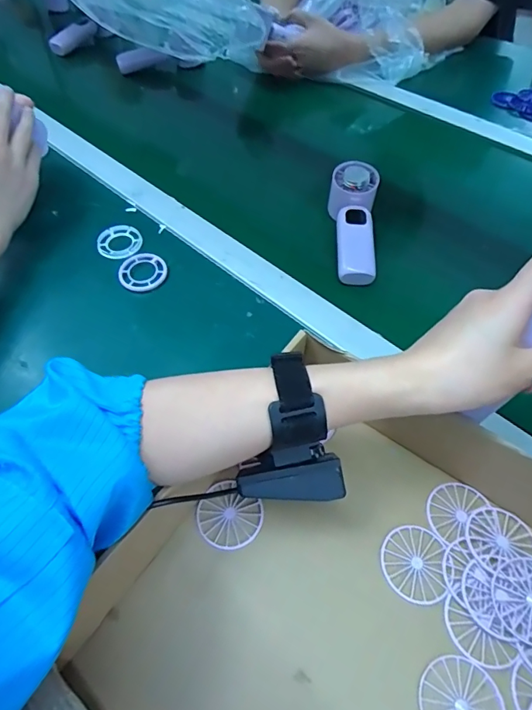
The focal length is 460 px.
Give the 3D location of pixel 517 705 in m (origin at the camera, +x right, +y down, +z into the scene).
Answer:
(0.155, 0.215, 0.300)

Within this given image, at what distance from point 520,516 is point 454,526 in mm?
51

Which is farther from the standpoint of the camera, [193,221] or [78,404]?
[193,221]

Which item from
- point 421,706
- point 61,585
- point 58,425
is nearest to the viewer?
point 61,585

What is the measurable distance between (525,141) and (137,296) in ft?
1.930

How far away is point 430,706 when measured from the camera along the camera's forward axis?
0.299 m

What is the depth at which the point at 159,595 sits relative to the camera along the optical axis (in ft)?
1.085

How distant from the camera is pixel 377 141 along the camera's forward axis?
1.146m

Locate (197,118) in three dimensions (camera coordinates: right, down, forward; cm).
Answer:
(-15.2, -52.7, 98.5)

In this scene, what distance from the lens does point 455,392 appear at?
0.284 meters

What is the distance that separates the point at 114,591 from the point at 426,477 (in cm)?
25.1

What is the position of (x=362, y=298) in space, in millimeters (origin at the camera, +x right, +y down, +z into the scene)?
(278, -166, 1324)

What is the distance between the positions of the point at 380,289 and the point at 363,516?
3.399 feet

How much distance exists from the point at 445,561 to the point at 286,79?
2.878 feet

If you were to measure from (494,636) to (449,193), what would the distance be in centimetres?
107.2

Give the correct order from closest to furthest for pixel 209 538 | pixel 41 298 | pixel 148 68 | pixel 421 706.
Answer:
pixel 421 706, pixel 209 538, pixel 41 298, pixel 148 68

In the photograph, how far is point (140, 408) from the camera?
27.4cm

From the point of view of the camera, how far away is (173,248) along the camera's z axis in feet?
1.782

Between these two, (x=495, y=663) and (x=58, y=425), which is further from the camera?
(x=495, y=663)

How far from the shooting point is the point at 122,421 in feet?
0.883

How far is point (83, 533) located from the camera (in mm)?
229

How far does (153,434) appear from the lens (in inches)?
10.65

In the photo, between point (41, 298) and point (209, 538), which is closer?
point (209, 538)
